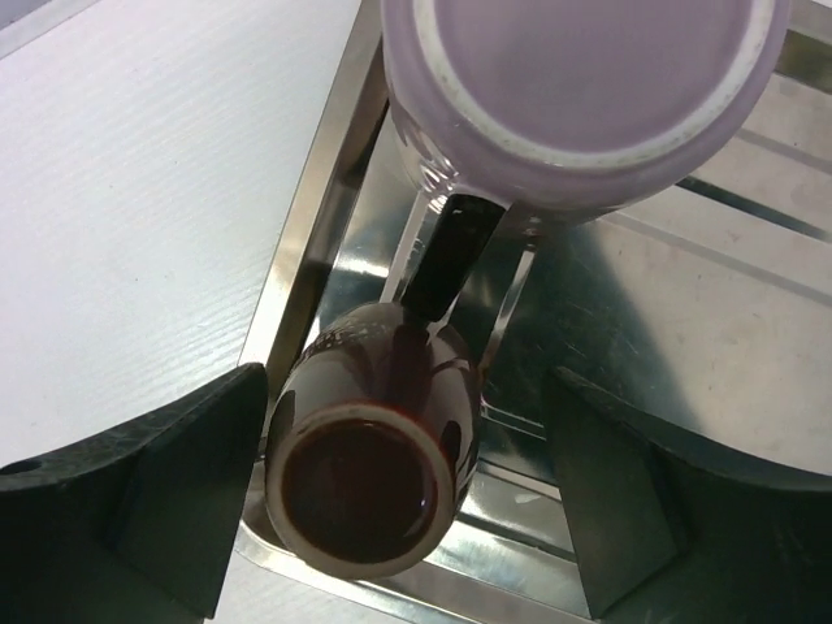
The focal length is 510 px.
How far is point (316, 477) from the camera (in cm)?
11.3
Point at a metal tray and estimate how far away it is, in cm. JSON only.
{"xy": [685, 299], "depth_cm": 19.2}
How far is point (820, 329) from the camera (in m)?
0.191
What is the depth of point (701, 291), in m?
0.192
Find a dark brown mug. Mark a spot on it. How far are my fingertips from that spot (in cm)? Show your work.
Where the fingertips would meet: at (403, 374), depth ≈ 14.9 cm
Dark brown mug: at (371, 451), depth ≈ 11.2 cm
Forward = object depth - fingertip depth = 11.2 - 14.9 = -3.7 cm
Right of the fingertips ≈ -0.6 cm
Down from the fingertips ≈ 1.2 cm
Straight-line distance = √(forward² + right² + down²) = √((-3.7)² + (-0.6)² + 1.2²) = 3.9 cm
